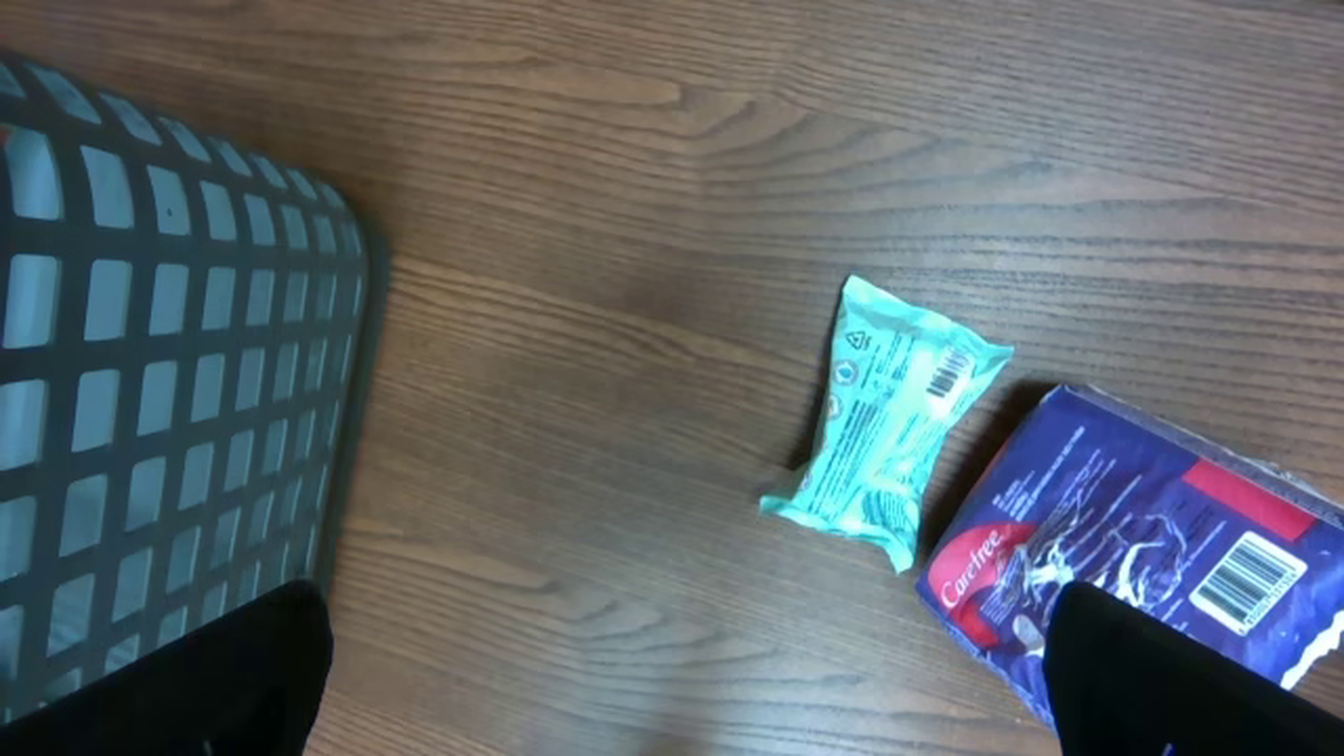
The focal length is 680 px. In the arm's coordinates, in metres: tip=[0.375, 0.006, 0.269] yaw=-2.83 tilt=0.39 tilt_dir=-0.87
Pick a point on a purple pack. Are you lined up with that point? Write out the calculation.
Purple pack: at (1118, 505)
Spot straight below the gripper: (752, 394)
Gap right in the picture: about 0.149 m
Gap up in the picture: about -0.030 m
Picture right, in the arm's axes = (cos(yaw), sin(yaw)) = (cos(-2.83), sin(-2.83)) = (-0.952, -0.307)
Picture up, in the arm's axes = (-sin(yaw), cos(yaw)) = (0.307, -0.952)
Move = gap right * picture right + gap up * picture up = 0.149 * (-0.952, -0.307) + (-0.030) * (0.307, -0.952) = (-0.151, -0.017) m
Goal = tip + move = (0.375, 0.006) + (-0.151, -0.017) = (0.224, -0.011) m
Distance to move = sqrt((-0.151)^2 + (-0.017)^2) = 0.152 m
Lined up (within 0.02 m)? 0.152 >= 0.02, so no
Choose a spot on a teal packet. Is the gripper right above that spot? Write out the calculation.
Teal packet: at (916, 366)
Spot straight below the gripper: (752, 394)
Gap right in the picture: about 0.080 m
Gap up in the picture: about 0.019 m
Picture right, in the arm's axes = (cos(yaw), sin(yaw)) = (cos(-2.83), sin(-2.83)) = (-0.952, -0.307)
Picture up, in the arm's axes = (-sin(yaw), cos(yaw)) = (0.307, -0.952)
Move = gap right * picture right + gap up * picture up = 0.080 * (-0.952, -0.307) + 0.019 * (0.307, -0.952) = (-0.070, -0.043) m
Goal = tip + move = (0.375, 0.006) + (-0.070, -0.043) = (0.305, -0.037) m
Distance to move = sqrt((-0.070)^2 + (-0.043)^2) = 0.082 m
Lined up (within 0.02 m)? 0.082 >= 0.02, so no
